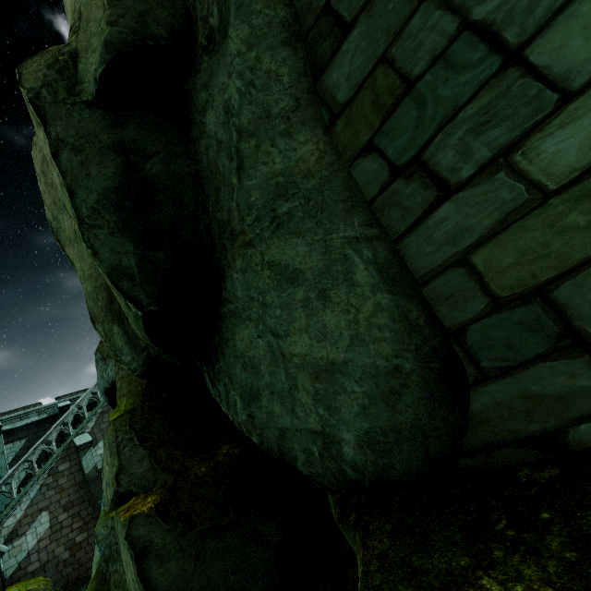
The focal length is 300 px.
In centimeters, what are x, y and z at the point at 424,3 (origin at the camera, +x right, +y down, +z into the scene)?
(98, -223, 226)

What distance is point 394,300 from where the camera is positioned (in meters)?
2.53

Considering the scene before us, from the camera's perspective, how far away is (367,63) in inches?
102

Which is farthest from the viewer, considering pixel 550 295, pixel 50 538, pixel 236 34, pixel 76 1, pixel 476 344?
pixel 50 538

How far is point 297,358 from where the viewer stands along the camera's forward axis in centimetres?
296

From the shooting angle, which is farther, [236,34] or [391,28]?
[236,34]

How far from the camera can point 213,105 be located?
3.60 metres

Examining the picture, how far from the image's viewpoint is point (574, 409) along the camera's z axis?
6.34 feet

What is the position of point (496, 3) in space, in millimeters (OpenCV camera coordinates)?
(1347, -1961, 1982)

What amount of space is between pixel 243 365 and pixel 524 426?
258 cm

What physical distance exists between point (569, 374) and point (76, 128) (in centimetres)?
571

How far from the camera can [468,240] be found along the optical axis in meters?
2.23

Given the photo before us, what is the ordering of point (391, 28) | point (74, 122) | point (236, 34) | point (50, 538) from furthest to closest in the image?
point (50, 538) → point (74, 122) → point (236, 34) → point (391, 28)

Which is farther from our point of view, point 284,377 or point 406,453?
point 284,377

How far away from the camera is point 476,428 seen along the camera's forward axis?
2324mm

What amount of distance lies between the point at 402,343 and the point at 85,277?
5.09m

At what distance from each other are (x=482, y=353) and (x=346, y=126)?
2.30 m

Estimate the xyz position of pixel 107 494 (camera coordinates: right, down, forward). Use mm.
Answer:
(-3366, 3564, 5293)

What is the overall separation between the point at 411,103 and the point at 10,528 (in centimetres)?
2243

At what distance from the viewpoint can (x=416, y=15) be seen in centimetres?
230

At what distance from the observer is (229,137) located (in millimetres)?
3338

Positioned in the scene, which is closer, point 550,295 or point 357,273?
point 550,295

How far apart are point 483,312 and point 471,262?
384 mm
